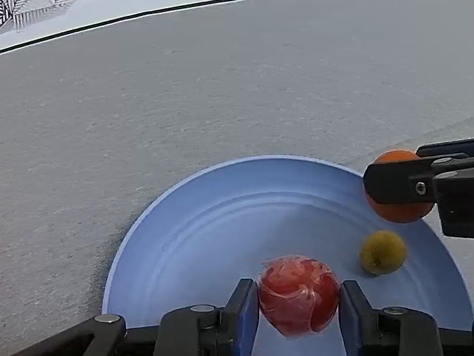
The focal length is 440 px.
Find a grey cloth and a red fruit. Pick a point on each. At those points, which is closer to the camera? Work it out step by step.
Grey cloth: pixel (255, 86), depth ≈ 33.3 cm
Red fruit: pixel (297, 302), depth ≈ 14.3 cm
Depths: 14.3 < 33.3
Answer: red fruit
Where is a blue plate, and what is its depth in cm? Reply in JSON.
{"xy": [149, 239], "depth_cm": 22.2}
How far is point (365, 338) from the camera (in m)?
0.101
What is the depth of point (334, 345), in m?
0.227
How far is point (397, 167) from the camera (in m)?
0.181
